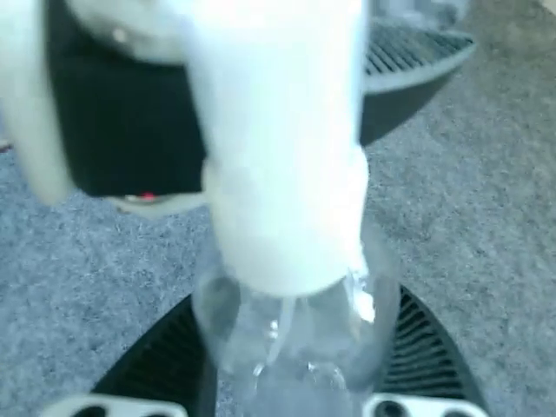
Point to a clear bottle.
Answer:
[295,356]

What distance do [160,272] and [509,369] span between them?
0.184 meters

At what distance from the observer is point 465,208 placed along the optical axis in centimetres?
24.6

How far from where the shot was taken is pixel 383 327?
0.097 m

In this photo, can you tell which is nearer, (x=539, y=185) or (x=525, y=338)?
(x=525, y=338)

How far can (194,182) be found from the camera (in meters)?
0.079

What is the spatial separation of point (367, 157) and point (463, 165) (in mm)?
67

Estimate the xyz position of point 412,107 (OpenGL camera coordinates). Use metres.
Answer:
(0.034, 0.028, -0.108)

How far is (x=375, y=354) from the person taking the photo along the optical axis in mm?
95

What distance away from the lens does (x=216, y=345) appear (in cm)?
9.8

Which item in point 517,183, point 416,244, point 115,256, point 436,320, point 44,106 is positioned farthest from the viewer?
point 517,183

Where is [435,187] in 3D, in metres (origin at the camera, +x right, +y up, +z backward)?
(0.094, 0.014, -0.251)

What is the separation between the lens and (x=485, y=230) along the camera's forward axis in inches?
9.47

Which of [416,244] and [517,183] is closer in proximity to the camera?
[416,244]

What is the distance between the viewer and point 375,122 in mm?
106

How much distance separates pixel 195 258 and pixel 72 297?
0.190ft

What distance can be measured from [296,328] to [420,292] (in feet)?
0.457

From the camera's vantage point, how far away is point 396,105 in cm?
10.4
